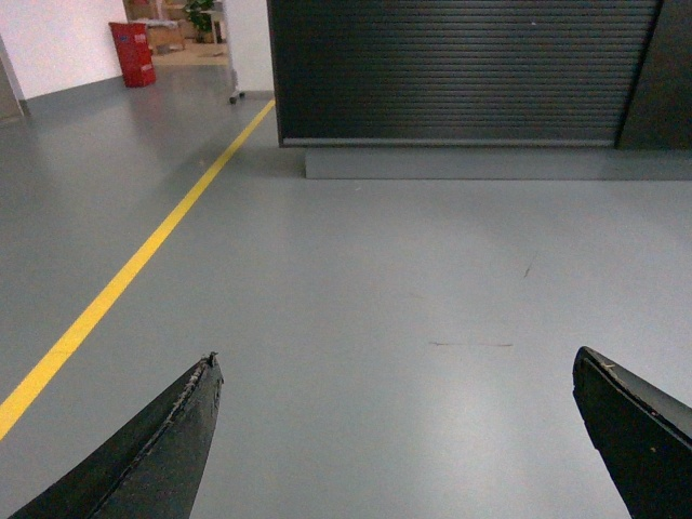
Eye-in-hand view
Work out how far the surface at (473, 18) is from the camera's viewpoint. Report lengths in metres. 1.476 m
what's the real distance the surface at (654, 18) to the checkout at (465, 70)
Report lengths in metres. 0.652 m
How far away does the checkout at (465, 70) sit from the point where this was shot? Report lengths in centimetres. 155.7 cm
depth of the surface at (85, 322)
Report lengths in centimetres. 100.6 cm
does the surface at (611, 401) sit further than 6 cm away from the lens yes
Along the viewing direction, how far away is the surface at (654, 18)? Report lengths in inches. 58.1 in
